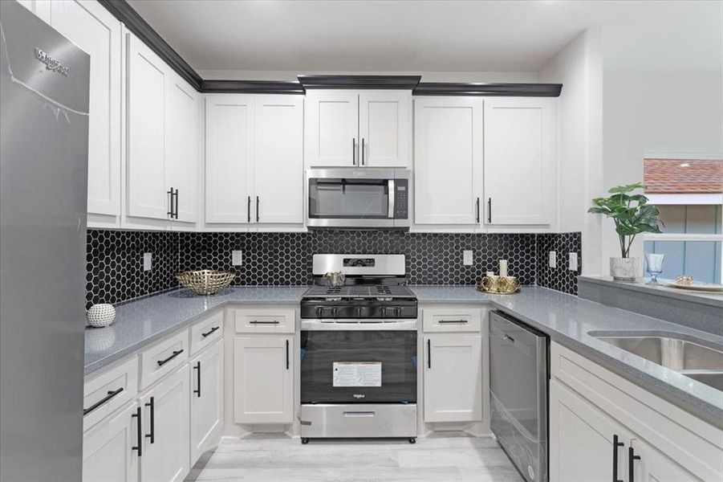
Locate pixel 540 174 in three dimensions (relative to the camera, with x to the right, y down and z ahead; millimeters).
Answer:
(1325, -490, 2734)

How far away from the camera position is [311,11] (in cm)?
222

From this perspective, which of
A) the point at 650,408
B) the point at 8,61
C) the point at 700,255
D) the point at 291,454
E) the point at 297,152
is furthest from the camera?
the point at 700,255

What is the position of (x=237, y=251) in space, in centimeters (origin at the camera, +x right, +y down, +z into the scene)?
(-102, 8, 301)

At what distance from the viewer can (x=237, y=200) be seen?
8.86 feet

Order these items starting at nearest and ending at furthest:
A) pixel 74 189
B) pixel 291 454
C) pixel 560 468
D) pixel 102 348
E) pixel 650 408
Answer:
pixel 74 189 < pixel 650 408 < pixel 102 348 < pixel 560 468 < pixel 291 454

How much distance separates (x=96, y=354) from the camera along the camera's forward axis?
1.24m

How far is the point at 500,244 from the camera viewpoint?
3084mm

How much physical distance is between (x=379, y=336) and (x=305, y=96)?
69.3 inches

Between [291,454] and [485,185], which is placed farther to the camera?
[485,185]

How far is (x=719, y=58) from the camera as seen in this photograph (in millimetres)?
2918

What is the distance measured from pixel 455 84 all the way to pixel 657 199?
89.3 inches

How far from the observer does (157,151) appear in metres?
2.05

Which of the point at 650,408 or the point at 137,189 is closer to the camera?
the point at 650,408

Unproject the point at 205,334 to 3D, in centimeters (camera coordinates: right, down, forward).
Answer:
(-89, 53, 210)

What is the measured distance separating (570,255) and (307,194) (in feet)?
6.20

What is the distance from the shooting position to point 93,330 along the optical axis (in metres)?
1.59

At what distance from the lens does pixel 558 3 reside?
2148 mm

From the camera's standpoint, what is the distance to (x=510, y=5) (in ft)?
7.08

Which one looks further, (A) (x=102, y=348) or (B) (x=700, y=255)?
(B) (x=700, y=255)

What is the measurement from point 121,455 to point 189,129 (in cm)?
193

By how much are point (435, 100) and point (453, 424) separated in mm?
2287

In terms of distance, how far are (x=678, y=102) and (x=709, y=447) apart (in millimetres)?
3511
